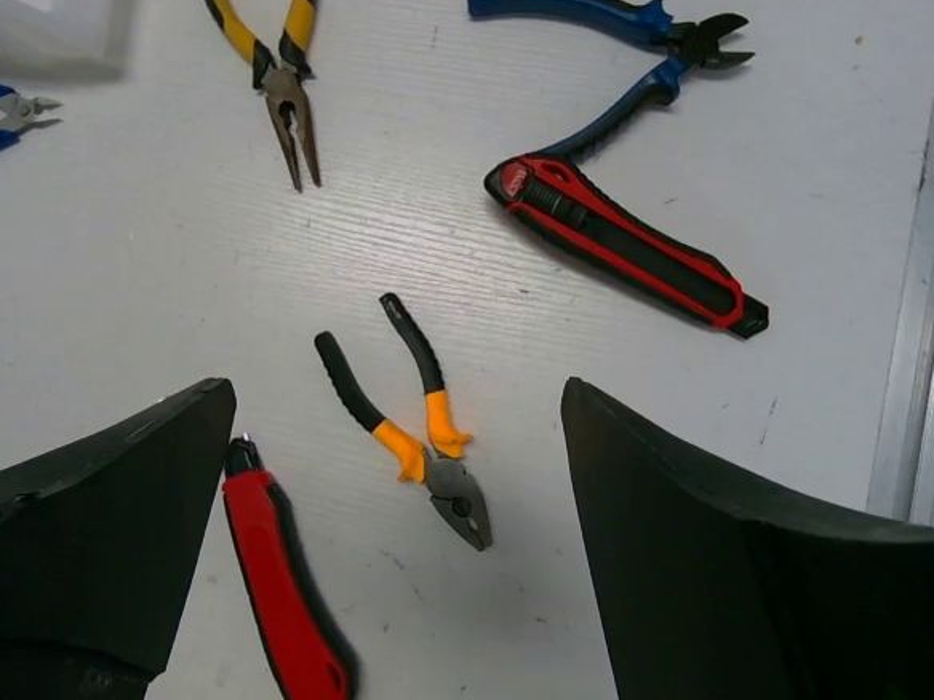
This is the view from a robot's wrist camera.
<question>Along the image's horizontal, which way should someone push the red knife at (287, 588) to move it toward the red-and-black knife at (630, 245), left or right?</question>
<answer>right</answer>
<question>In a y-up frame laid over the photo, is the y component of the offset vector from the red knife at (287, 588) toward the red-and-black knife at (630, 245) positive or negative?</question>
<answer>positive</answer>
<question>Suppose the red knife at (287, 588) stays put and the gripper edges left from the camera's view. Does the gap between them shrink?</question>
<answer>yes</answer>
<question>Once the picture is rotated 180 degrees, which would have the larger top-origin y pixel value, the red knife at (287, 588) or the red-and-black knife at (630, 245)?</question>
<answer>the red-and-black knife</answer>
